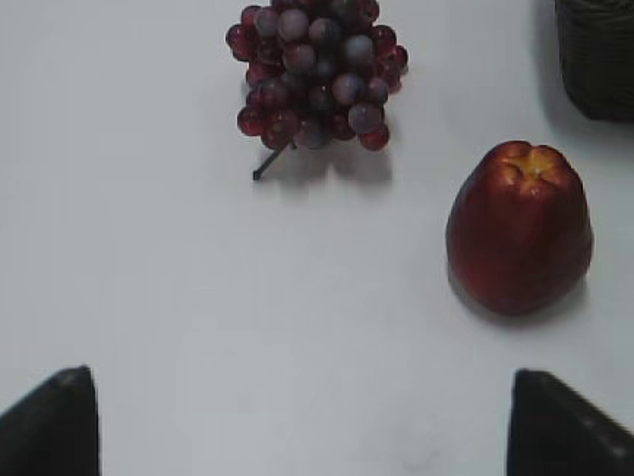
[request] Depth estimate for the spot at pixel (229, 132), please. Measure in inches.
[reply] Looks like 18.8 in.
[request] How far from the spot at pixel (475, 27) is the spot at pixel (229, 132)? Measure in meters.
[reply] Just about 0.205 m.
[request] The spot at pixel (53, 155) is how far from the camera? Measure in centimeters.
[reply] Looks like 46.6 cm.
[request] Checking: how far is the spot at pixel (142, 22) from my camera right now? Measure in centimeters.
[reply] About 55.1 cm from the camera.
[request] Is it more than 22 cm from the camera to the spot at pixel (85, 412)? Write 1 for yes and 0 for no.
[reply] 0
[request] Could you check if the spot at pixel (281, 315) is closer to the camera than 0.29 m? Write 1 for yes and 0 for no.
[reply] 0
